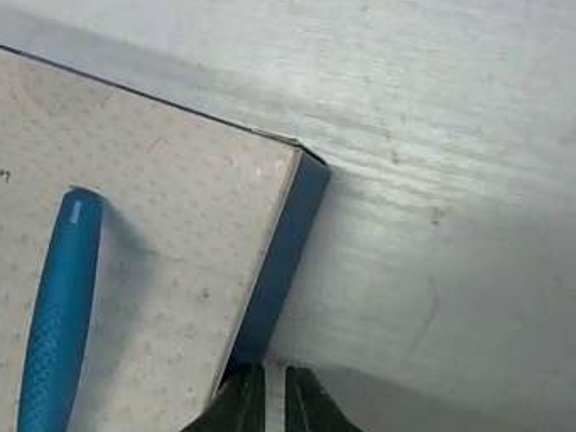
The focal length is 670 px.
Q1. Length of the straight line joining point (269, 147) and point (211, 208)? In centimetres, please.
A1. 1.6 cm.

Q2. In terms of distance from the camera, by what margin does point (480, 73) exceed point (211, 208)? In centimetres, please.
A2. 2.4 cm.

Q3. I need to know which is nearer the camera, point (323, 319) or point (269, 147).
A3. Point (269, 147).

Q4. Tell me if point (218, 208) is nearer to the camera than 20 cm. Write 1 for yes and 0 for no.
A4. 1

Q5. What's the depth of point (500, 53) in this frame? In centimetres, please.
A5. 15.5 cm.

Q6. What's the range from the camera to point (543, 24)? In centimetres, please.
A6. 15.4 cm.

